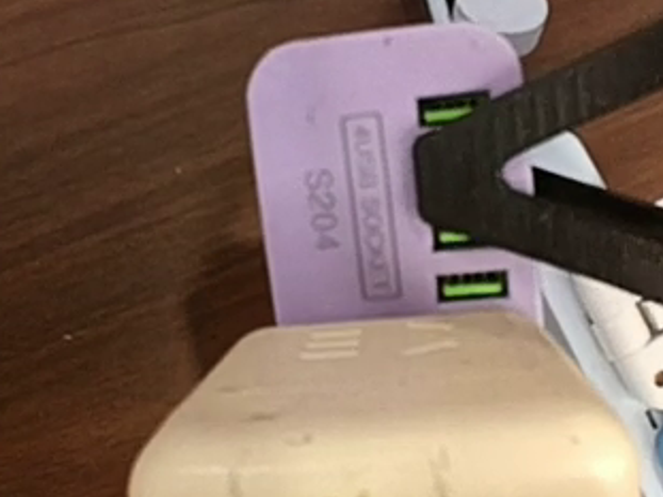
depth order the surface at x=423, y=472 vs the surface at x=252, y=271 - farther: surface at x=252, y=271
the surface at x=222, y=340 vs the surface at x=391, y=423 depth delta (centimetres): 17.7
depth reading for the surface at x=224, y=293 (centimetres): 25.1
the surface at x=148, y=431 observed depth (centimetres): 23.6
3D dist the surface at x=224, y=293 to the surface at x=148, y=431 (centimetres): 5.6
